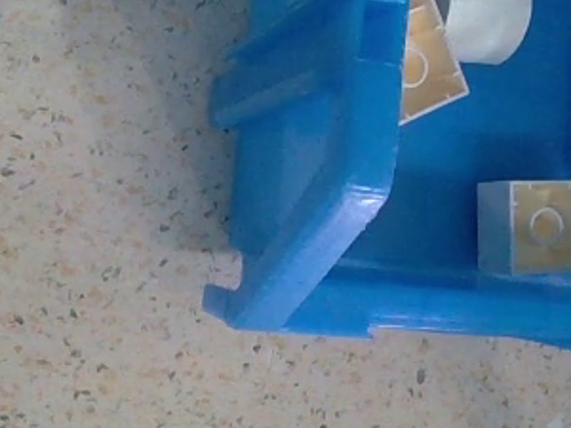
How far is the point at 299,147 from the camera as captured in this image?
0.179 m

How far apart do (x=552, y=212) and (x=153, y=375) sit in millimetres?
145

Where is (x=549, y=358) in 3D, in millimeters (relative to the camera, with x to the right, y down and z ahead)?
(100, 56, 296)

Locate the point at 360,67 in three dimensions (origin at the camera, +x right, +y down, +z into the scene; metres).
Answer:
(0.014, -0.028, 0.143)

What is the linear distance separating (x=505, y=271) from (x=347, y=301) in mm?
81

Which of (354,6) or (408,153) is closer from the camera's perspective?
(354,6)

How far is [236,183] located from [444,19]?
0.089 m

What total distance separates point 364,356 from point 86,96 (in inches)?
5.19

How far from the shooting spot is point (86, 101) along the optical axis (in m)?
0.232

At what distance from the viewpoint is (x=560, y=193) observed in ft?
0.865

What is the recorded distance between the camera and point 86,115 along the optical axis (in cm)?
23.2

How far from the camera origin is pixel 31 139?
0.226m

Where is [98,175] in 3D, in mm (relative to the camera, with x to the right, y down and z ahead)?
(-60, -12, 233)

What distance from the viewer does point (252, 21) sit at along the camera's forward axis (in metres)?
0.247

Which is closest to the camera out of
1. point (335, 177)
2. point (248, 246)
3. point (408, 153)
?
point (335, 177)

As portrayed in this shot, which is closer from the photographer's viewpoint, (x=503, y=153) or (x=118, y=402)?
(x=118, y=402)

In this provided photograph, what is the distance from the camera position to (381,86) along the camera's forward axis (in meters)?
0.144

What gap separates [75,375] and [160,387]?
29 millimetres

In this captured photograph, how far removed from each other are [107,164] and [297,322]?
8.2cm

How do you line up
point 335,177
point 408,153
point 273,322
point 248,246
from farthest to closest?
point 408,153 → point 248,246 → point 273,322 → point 335,177

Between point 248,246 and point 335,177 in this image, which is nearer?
point 335,177

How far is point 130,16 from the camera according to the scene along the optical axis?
0.777ft

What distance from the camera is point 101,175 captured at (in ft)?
0.767
